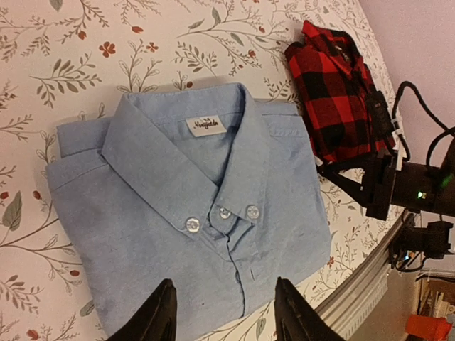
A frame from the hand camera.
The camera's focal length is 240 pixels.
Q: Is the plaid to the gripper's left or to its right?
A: right
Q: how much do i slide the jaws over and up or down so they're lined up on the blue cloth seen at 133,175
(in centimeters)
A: 6.7 to the left and 1.0 up
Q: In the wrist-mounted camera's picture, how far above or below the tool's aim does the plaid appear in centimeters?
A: 6.6 up
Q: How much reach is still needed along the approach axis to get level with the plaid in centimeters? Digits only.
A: 25.6
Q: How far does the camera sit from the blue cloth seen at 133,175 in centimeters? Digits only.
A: 16.7
